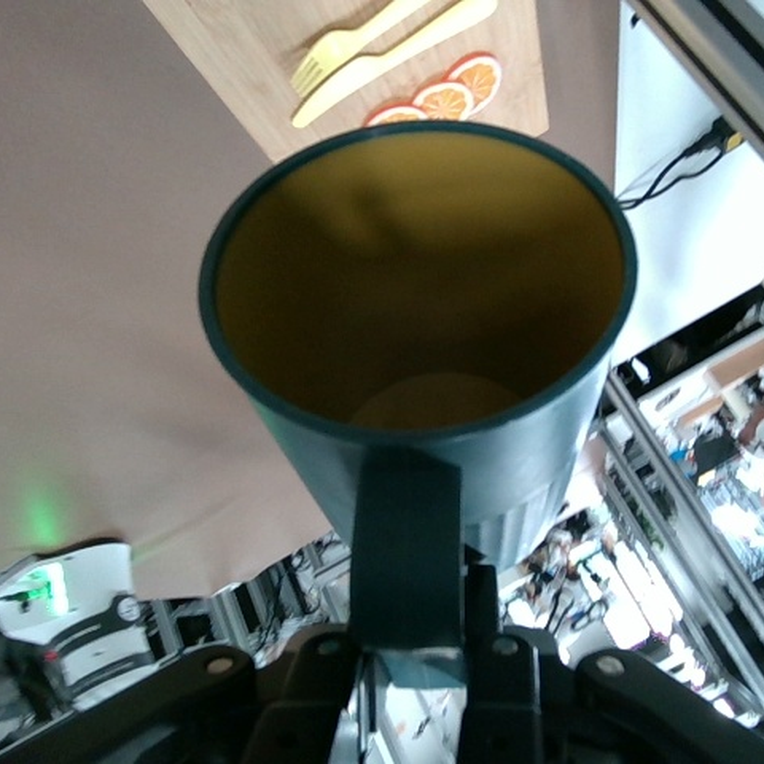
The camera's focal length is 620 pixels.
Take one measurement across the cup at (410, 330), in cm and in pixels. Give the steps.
Real size ≈ 7.8 cm
Endpoints: (204, 259), (597, 395)
Apparent size = sqrt((597 - 204)^2 + (395 - 259)^2) = 416 px
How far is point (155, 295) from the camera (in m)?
0.57
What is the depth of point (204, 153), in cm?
46.5
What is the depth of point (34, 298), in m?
0.51
